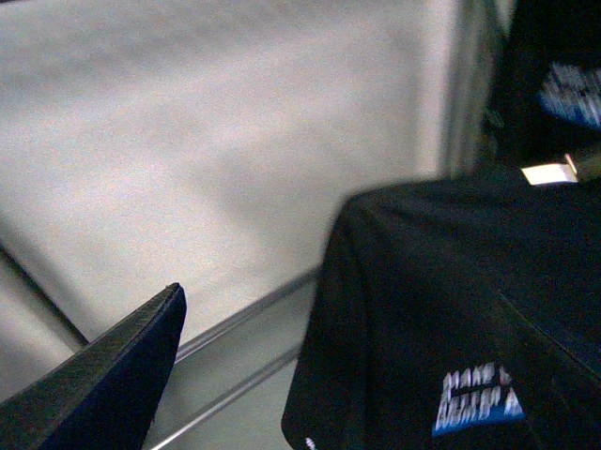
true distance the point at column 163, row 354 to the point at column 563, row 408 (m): 0.09
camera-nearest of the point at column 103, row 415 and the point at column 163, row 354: point at column 103, row 415
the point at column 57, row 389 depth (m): 0.06
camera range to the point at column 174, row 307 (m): 0.09
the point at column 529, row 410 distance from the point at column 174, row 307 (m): 0.09
